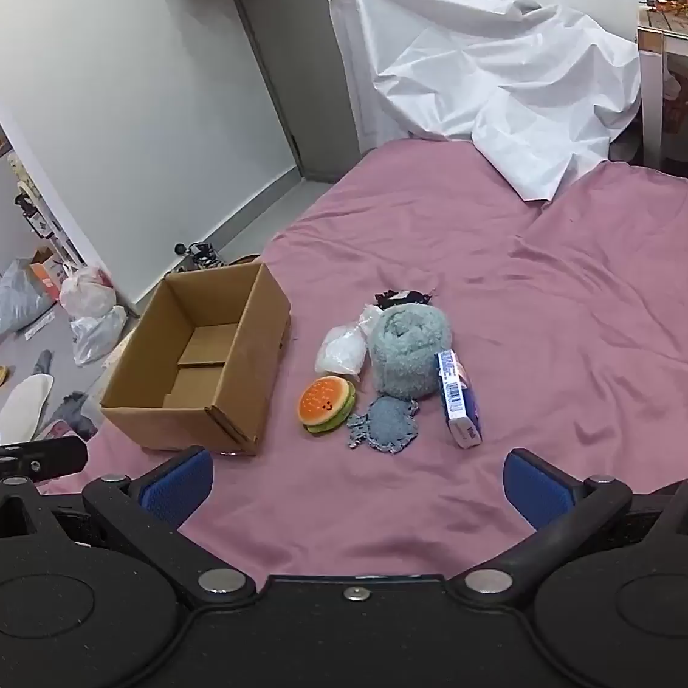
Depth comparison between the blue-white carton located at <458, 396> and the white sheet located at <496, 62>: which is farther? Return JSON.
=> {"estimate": "white sheet"}
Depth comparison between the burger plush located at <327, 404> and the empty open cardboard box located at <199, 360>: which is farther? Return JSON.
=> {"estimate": "empty open cardboard box"}
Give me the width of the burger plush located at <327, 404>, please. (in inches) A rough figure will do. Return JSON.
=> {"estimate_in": 2}
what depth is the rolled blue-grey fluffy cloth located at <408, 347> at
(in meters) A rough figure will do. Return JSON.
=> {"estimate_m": 0.40}
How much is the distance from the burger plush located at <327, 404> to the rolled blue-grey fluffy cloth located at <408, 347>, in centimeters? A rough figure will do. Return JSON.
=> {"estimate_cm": 10}
